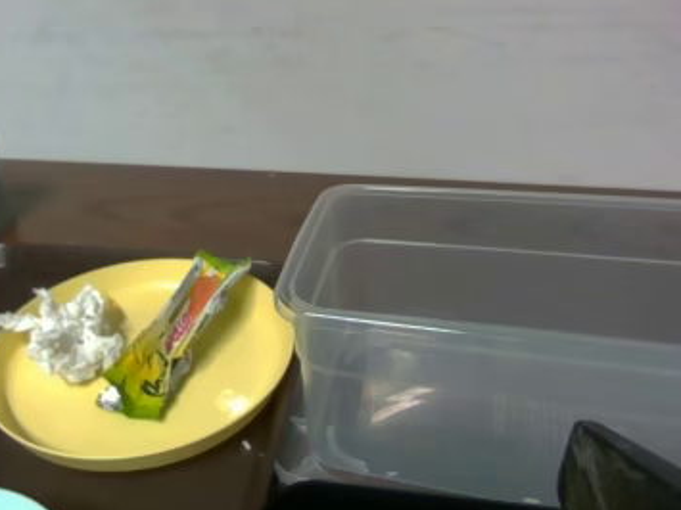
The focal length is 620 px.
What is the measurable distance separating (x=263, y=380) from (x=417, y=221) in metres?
0.123

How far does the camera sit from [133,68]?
0.606 m

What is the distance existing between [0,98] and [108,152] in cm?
13.8

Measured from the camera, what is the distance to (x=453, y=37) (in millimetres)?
552

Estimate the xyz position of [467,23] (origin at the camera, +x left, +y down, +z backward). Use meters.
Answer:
(-0.105, -0.196, -0.546)

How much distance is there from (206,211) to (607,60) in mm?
360

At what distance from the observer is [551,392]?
0.253m

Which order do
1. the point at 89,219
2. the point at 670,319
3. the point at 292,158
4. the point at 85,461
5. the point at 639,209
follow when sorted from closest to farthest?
the point at 85,461
the point at 639,209
the point at 670,319
the point at 89,219
the point at 292,158

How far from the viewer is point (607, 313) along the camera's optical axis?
37.3 centimetres

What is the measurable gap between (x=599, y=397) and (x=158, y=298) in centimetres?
28.6

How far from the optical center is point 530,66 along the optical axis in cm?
55.6

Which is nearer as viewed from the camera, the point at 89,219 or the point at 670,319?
the point at 670,319

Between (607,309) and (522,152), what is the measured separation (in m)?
0.255

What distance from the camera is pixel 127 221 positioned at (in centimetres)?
54.3

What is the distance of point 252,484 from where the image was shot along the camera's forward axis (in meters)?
0.300

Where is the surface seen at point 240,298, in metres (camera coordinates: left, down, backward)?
(0.066, 0.028, -0.402)

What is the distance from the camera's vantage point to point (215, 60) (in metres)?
0.591

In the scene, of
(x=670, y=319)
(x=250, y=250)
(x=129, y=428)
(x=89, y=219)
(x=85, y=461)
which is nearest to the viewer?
(x=85, y=461)

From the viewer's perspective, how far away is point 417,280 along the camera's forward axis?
0.376m

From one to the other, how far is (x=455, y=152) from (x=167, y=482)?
16.35 inches

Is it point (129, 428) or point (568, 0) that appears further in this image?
point (568, 0)

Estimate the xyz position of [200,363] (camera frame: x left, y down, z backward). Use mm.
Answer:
(84, 65, -366)

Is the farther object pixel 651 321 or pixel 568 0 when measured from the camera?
pixel 568 0
